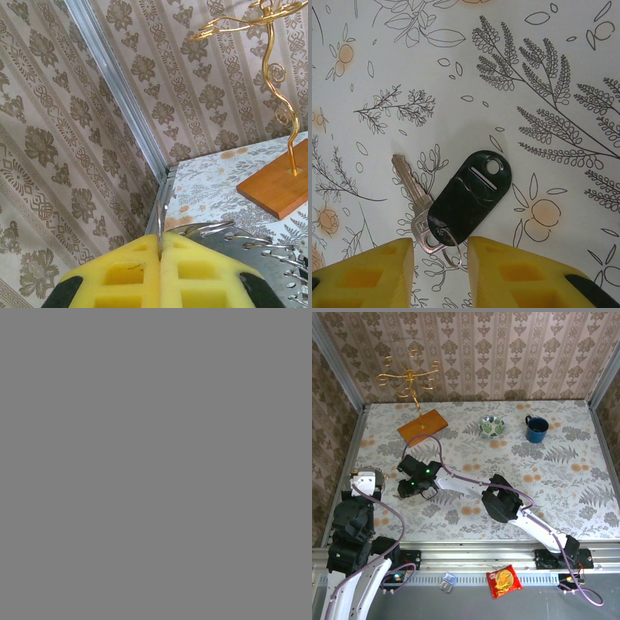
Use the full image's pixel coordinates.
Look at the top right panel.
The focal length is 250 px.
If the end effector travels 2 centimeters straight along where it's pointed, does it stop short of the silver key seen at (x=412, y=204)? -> Yes
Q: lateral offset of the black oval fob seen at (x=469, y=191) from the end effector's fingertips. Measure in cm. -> 1.3 centimeters to the right
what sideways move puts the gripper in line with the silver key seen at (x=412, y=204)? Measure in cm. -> 1.4 centimeters to the left
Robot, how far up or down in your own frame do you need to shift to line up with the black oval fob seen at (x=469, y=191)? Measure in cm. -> 1.1 centimeters up
